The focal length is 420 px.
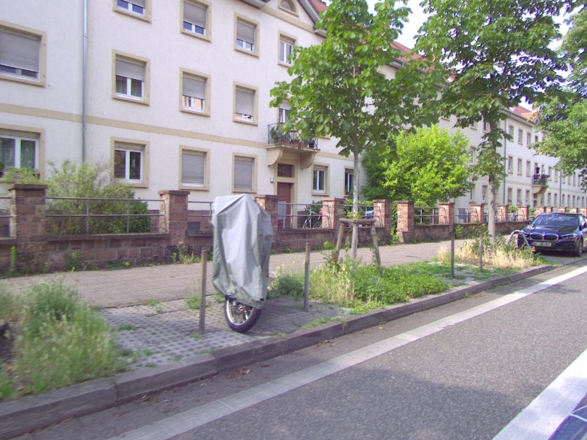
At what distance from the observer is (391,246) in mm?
14582

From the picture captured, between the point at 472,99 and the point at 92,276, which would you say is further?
the point at 472,99

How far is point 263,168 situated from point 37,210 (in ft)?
41.8

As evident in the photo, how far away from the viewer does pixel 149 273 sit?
308 inches

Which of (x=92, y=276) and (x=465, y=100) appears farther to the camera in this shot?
(x=465, y=100)

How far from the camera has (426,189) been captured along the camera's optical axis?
2261 centimetres

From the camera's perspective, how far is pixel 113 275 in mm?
7493

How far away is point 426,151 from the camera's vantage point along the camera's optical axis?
24086mm

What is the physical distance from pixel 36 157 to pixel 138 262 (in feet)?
22.3

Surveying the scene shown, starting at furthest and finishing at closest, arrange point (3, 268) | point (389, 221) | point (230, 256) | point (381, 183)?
point (381, 183) → point (389, 221) → point (3, 268) → point (230, 256)

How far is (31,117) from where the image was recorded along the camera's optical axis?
1213 cm

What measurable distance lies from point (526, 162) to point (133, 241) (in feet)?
153

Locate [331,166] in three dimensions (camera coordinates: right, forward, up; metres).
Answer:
(1.98, 22.95, 2.78)

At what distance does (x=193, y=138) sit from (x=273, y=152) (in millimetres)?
4161

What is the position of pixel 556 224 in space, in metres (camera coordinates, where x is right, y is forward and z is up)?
(9.00, 15.72, -0.12)

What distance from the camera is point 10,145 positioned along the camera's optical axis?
12.2 meters

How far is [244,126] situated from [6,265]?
12.9 metres

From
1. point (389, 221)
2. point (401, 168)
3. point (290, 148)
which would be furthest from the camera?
point (401, 168)

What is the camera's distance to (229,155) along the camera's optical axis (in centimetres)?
1790

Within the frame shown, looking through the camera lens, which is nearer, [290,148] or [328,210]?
[328,210]

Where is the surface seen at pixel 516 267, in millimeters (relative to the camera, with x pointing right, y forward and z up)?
(5315, 10858, -1091)

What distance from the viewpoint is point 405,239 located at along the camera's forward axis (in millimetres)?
17018

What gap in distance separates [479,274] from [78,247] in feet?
27.0
